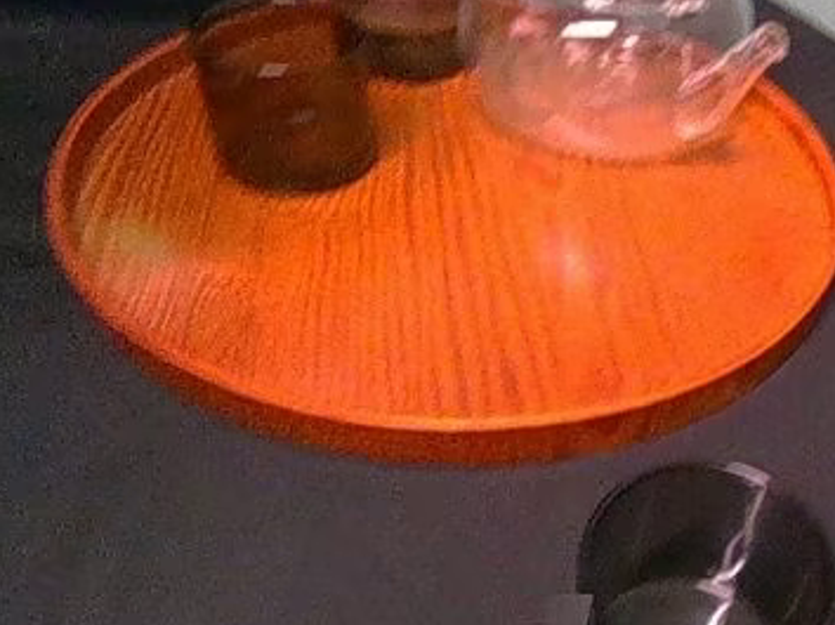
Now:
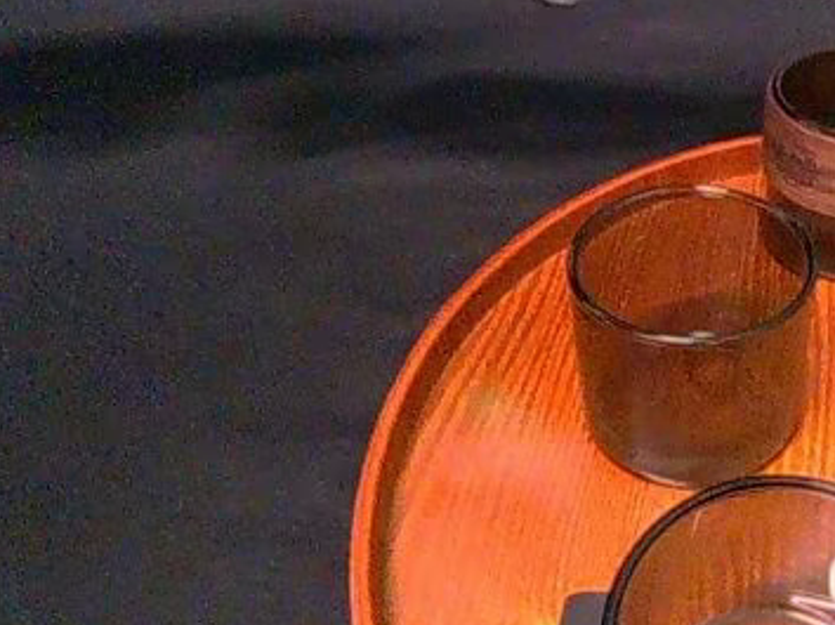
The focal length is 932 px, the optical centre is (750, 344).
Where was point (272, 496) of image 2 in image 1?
out of view
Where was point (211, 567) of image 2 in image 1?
out of view
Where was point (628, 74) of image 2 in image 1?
out of view
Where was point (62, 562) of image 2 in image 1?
out of view
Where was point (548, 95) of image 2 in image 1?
out of view
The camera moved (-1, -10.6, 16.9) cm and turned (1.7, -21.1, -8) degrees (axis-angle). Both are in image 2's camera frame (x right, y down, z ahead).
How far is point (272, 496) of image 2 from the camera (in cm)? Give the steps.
Match in image 1: out of view, so can't triangulate
Depth ≈ 26.1 cm
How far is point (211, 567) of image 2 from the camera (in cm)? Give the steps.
Match in image 1: out of view, so can't triangulate
Depth ≈ 24.4 cm
